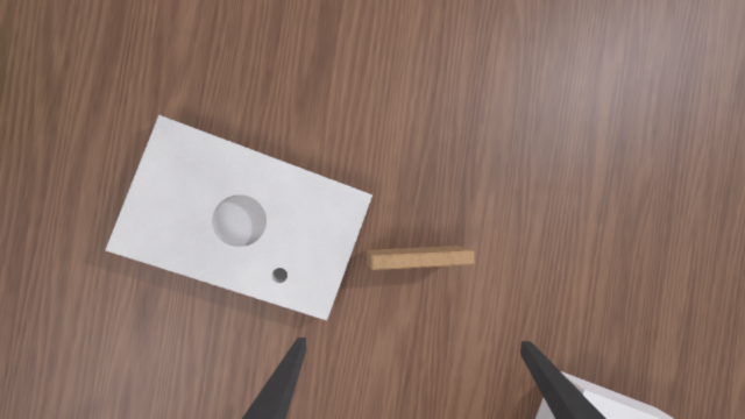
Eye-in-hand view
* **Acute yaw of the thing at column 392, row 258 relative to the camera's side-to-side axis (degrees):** 2
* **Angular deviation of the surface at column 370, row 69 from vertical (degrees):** 90
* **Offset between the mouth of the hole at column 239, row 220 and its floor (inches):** 0.3
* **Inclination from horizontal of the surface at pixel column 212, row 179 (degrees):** 0
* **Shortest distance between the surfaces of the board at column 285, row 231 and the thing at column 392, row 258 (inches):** 0.3
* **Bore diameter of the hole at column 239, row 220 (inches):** 1.0
